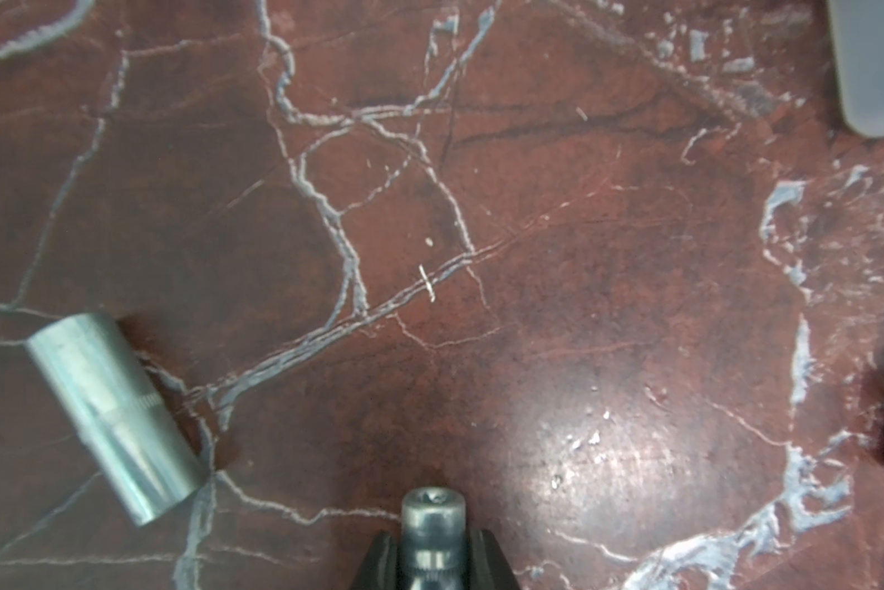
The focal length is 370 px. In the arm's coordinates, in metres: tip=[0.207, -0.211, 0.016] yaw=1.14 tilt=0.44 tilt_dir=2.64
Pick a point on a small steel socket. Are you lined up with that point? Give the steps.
Small steel socket: at (431, 556)
Where the gripper would land: (431, 544)
Offset right in the image ≈ 0.000 m
Offset up in the image ≈ 0.002 m
Image right, in the arm's axes = (cos(yaw), sin(yaw)) = (cos(1.14), sin(1.14)) = (0.418, 0.909)
Image up, in the arm's axes = (-sin(yaw), cos(yaw)) = (-0.909, 0.418)
Move = offset right * image right + offset up * image up = 0.000 * (0.418, 0.909) + 0.002 * (-0.909, 0.418) = (-0.002, 0.001) m
Goal = tip + move = (0.207, -0.211) + (-0.002, 0.001) = (0.205, -0.210) m
Length of the move = sqrt((-0.002)^2 + 0.001^2) = 0.002 m
Lined up (within 0.02 m)? 0.002 < 0.02, so yes
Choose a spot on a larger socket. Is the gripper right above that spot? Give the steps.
Larger socket: at (114, 417)
Where the gripper would land: (431, 544)
Offset right in the image ≈ -0.074 m
Offset up in the image ≈ 0.033 m
Image right, in the arm's axes = (cos(yaw), sin(yaw)) = (cos(1.14), sin(1.14)) = (0.418, 0.909)
Image up, in the arm's axes = (-sin(yaw), cos(yaw)) = (-0.909, 0.418)
Move = offset right * image right + offset up * image up = -0.074 * (0.418, 0.909) + 0.033 * (-0.909, 0.418) = (-0.061, -0.053) m
Goal = tip + move = (0.207, -0.211) + (-0.061, -0.053) = (0.146, -0.264) m
Length of the move = sqrt((-0.061)^2 + (-0.053)^2) = 0.081 m
Lined up (within 0.02 m)? 0.081 >= 0.02, so no
